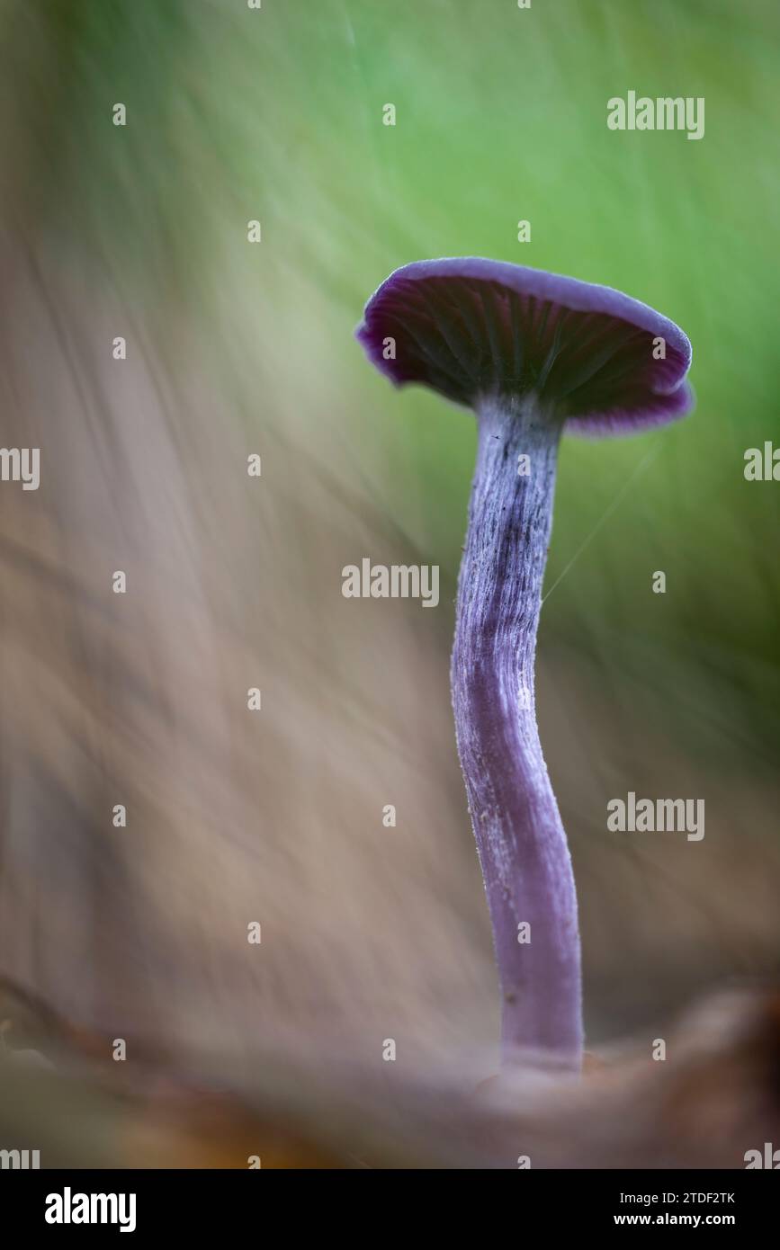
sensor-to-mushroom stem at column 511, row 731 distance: 10 centimeters
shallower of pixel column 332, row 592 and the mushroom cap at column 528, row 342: the mushroom cap at column 528, row 342
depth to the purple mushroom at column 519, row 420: 10 centimeters
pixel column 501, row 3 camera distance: 12 centimeters
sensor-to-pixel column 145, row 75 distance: 12 centimeters
